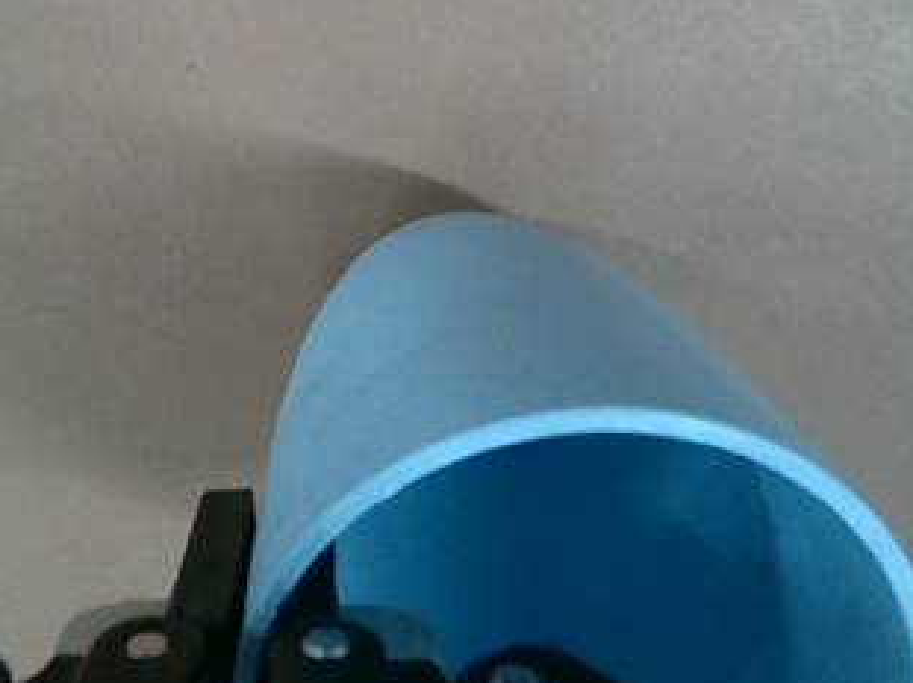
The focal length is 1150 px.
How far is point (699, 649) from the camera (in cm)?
16.8
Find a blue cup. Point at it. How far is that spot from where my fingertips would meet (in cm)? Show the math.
Where the fingertips would meet: at (264, 606), depth ≈ 16.4 cm
Blue cup: at (605, 543), depth ≈ 19.3 cm
Ahead = object depth - fingertip depth = 19.3 - 16.4 = 2.9 cm
Right of the fingertips ≈ 5.6 cm
Down from the fingertips ≈ 0.0 cm
Total distance = √(ahead² + right² + down²) = √(2.9² + 5.6² + 0.0²) = 6.3 cm
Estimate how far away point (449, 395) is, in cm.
13.0
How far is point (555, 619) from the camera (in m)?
0.18
